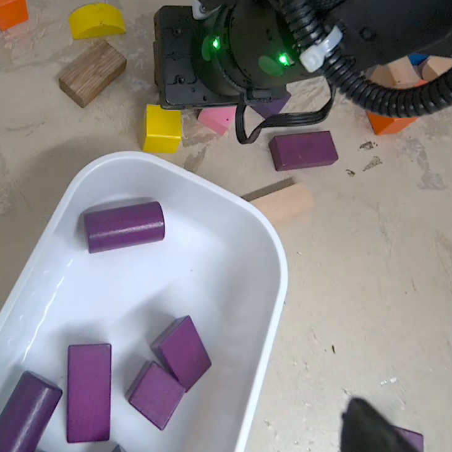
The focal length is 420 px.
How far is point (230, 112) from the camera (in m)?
0.38
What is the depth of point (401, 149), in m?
0.42
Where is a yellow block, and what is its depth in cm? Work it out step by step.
Position in the image: (95, 20)
Endpoints: (70, 24), (121, 16)
Size in the image = √((121 - 70)² + (24 - 16)²) = 52 px
Real size ≈ 5.0 cm
Distance from the camera = focal length × real size / size in the image = 420 × 5.0 / 52 = 40.4 cm
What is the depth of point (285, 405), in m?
0.31
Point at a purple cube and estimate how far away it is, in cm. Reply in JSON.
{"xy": [86, 355], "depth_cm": 27.8}
